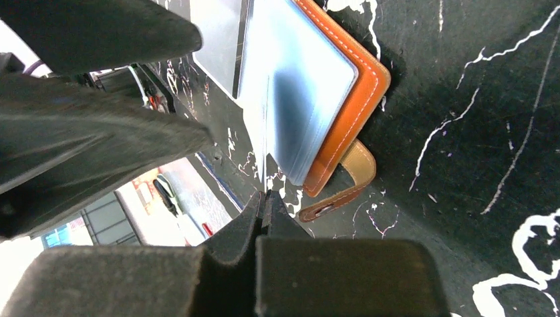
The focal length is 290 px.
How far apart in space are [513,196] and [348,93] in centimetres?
6.9

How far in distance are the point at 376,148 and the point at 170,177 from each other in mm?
647

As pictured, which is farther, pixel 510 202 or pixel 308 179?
pixel 308 179

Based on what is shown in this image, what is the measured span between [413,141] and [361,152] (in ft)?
0.085

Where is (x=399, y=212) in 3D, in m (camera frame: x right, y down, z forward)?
(0.059, 0.027, 0.142)

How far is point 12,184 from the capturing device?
9.0 centimetres

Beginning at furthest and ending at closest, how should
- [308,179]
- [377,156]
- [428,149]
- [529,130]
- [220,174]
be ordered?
[220,174] > [308,179] > [377,156] > [428,149] > [529,130]

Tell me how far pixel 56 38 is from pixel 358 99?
133 mm

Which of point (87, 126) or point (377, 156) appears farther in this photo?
point (377, 156)

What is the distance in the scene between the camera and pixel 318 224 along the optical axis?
0.212 meters

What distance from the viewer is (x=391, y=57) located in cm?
11.1

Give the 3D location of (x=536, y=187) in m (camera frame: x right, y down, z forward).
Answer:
(0.081, 0.009, 0.090)

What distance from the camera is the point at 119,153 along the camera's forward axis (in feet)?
0.344

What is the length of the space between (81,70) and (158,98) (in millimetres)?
303

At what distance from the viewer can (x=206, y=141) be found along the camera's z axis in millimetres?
115

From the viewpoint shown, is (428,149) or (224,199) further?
(224,199)

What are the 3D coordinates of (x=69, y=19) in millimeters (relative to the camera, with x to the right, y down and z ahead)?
(-88, -58, 120)

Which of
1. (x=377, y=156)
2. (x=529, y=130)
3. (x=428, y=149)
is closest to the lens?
(x=529, y=130)

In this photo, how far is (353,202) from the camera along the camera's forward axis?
6.63 inches

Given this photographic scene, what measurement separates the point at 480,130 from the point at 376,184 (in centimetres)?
5.8

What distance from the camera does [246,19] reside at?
0.160 m

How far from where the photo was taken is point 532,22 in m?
0.075

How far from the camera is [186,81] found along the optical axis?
0.312 metres
